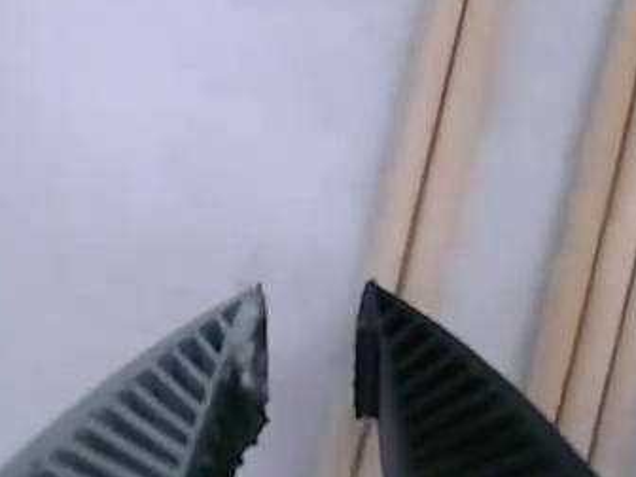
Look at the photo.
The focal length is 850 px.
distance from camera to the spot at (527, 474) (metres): 0.094
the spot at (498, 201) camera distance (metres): 0.157
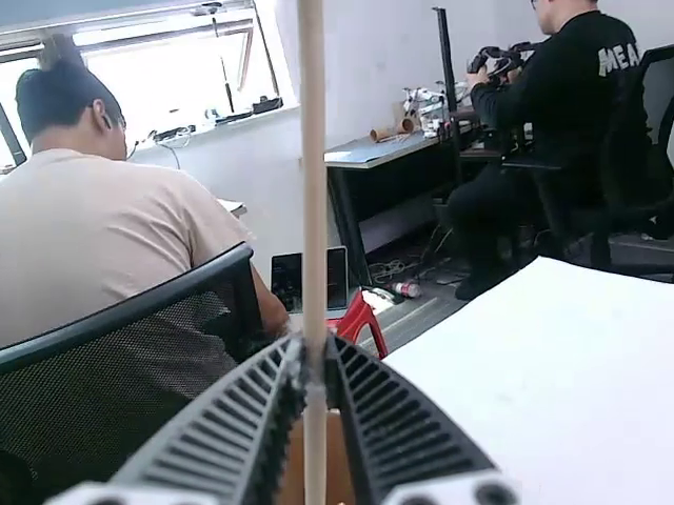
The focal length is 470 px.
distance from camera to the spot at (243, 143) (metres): 2.464
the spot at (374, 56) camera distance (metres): 2.721
